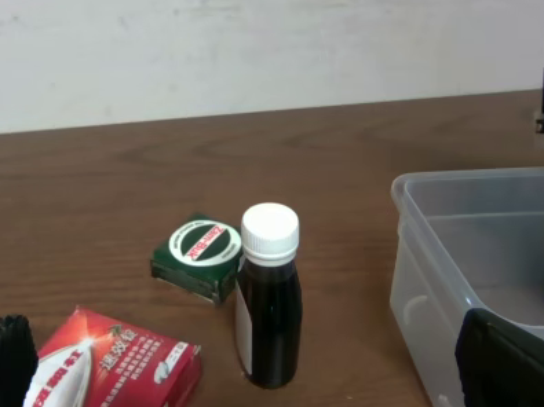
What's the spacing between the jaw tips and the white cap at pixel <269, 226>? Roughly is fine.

Approximately 13 cm.

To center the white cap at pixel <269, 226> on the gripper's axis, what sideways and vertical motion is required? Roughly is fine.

It's 2 cm right and 5 cm down.

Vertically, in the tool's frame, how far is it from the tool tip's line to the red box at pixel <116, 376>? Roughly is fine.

Approximately 13 cm down.

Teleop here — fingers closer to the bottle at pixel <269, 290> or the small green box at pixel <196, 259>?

Closest is the bottle.

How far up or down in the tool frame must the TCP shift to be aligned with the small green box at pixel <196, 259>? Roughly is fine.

The gripper should go 13 cm down.

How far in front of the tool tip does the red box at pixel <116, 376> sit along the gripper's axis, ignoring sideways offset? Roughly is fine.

Roughly 10 cm.

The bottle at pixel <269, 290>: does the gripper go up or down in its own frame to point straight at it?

Go down.

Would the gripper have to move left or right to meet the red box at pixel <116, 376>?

Hmm, left.

